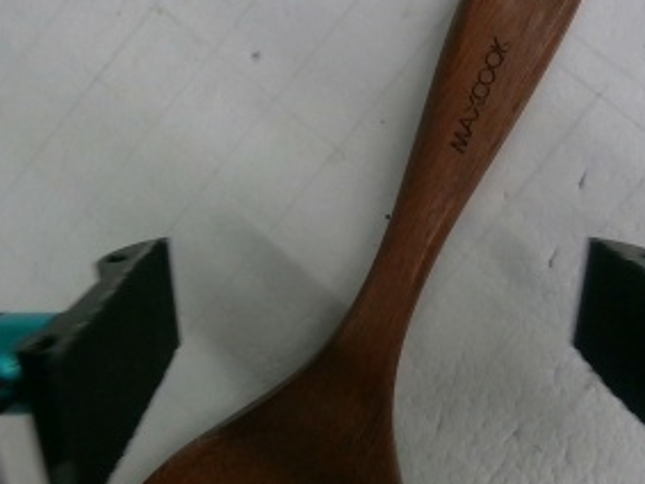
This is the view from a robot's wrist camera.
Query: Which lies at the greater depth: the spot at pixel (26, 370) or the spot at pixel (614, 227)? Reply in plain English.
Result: The farther one is the spot at pixel (614, 227).
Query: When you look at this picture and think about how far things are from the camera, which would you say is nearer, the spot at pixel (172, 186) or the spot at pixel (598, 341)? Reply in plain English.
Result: It's the spot at pixel (598, 341).
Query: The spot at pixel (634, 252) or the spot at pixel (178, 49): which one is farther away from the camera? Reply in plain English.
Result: The spot at pixel (178, 49), it's more distant.
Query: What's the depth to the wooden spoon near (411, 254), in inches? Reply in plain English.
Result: The wooden spoon near (411, 254) sits about 4 in away.
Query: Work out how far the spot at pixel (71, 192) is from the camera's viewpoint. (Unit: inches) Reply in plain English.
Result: Its depth is about 5 in.
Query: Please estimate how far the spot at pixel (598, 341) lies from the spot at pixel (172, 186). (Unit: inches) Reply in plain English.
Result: Somewhere around 4 in.
